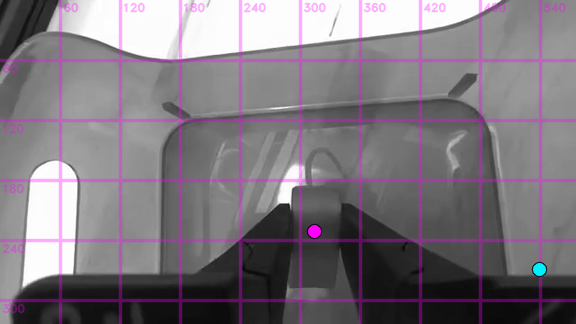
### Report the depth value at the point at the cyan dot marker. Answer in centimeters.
13.2 centimetres

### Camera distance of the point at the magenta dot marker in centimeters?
9.9 centimetres

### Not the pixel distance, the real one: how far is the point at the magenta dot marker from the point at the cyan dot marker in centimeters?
11.3 centimetres

